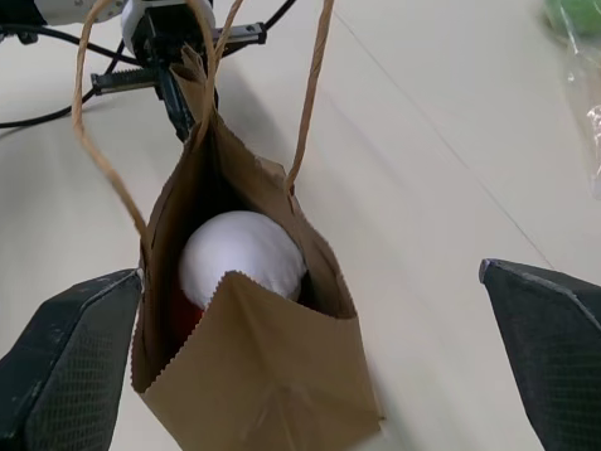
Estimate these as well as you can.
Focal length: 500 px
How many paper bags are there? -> One
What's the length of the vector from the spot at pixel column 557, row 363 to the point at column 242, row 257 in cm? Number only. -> 16.0
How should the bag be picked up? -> Grip it gently by both twisted handles and lift straight up so the paper doesn't tear.
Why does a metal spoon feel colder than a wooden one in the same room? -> Metal conducts heat away from your hand faster than wood does.
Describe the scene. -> An open brown paper bag with twisted handles sits on a pale surface, with a rounded white item and something red inside. Dark gripper fingers show at the lower left and right edges, and another gripper with black cables is near the top of the bag. A green item and some clear plastic are partly visible at the upper right.
